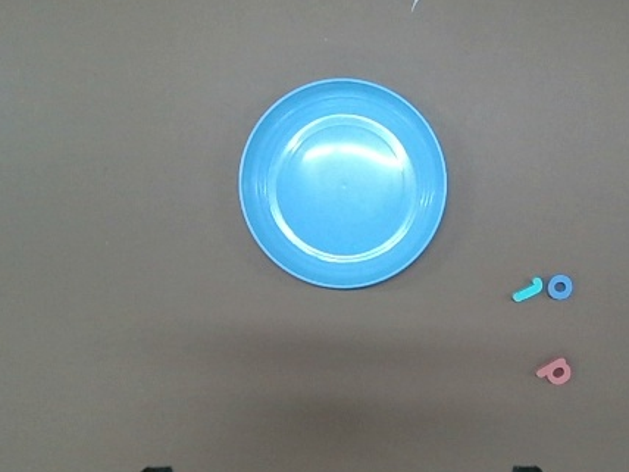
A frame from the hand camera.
What's the range from the camera to pixel (163, 162)? (Unit: mm) Answer in JSON. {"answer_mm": 585}
Length of the straight line joining pixel (260, 115) and pixel (582, 399)? (Unit: mm) Answer in JSON. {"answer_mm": 432}
Is pixel (582, 399) less than 300 millimetres away from where the picture was taken? Answer in JSON. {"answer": false}
What distance is there between pixel (307, 175) and pixel (163, 162)? (Unit: mm) Answer in JSON. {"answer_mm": 144}
